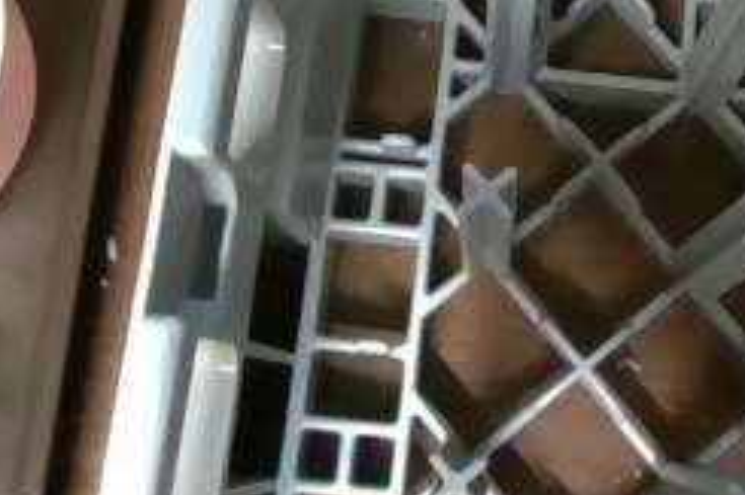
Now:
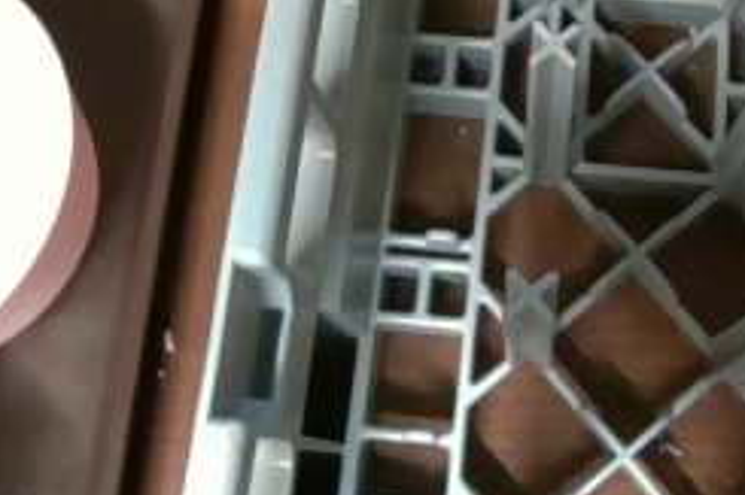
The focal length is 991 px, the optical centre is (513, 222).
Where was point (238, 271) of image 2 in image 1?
[178, 162]
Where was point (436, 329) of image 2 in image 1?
[391, 238]
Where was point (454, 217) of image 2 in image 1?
[412, 124]
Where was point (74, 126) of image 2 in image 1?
[6, 16]
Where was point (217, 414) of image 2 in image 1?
[153, 311]
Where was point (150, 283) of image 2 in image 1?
[91, 188]
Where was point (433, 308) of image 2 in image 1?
[388, 216]
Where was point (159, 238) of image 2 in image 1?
[101, 141]
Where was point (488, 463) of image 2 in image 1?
[442, 375]
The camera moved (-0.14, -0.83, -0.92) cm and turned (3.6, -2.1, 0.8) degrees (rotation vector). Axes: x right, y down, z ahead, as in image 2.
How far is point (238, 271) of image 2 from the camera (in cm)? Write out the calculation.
Match in image 1: (178, 162)
Lens distortion: small
With the camera's turn undone = (178, 162) rotated by (-3.6, 2.1, -0.8) degrees = (218, 229)
Disparity in y = 229 − 271 = -42 px
Pixels from centre = 229 − 222 = 7 px
Depth = (focal length × move down − pixels from centre × move ahead) / disparity = (991 × (-0.83) − 7 × (-0.92)) / (-42) = (-822.53 − (-6.44)) / (-42) = -816.09 / (-42) = 19.4 cm
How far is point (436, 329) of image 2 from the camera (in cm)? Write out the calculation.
Match in image 1: (391, 238)
Lens distortion: small
With the camera's turn undone = (391, 238) rotated by (-3.6, 2.1, -0.8) degrees = (428, 302)
Disparity in y = 302 − 329 = -27 px
Pixels from centre = 302 − 222 = 80 px
Depth = (focal length × move down − pixels from centre × move ahead) / disparity = (991 × (-0.83) − 80 × (-0.92)) / (-27) = (-822.53 − (-73.6)) / (-27) = -748.93 / (-27) = 27.7 cm
